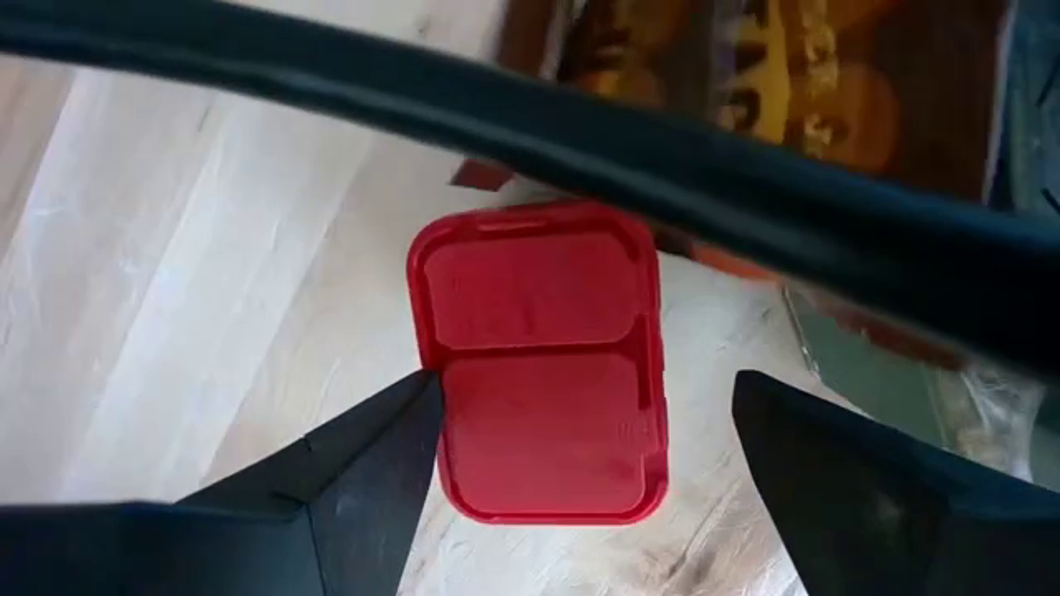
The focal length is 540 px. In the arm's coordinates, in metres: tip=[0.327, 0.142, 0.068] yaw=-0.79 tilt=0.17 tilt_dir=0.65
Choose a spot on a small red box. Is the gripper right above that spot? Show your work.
Small red box: pixel (545, 384)
Going straight down, the gripper lands at: (591, 391)
Gap right in the picture ≈ -0.010 m
Gap up in the picture ≈ 0.001 m
Picture right, in the arm's axes = (cos(yaw), sin(yaw)) = (cos(-0.79), sin(-0.79)) = (0.704, -0.710)
Picture up, in the arm's axes = (-sin(yaw), cos(yaw)) = (0.710, 0.704)
Move = gap right × picture right + gap up × picture up = -0.010 × (0.704, -0.710) + 0.001 × (0.710, 0.704) = (-0.006, 0.008) m
New position = tip + move = (0.327, 0.142) + (-0.006, 0.008) = (0.321, 0.150) m
Length of the move = √((-0.006)² + 0.008²) = 0.010 m
Lined up (within 0.02 m)? 0.010 < 0.02, so yes
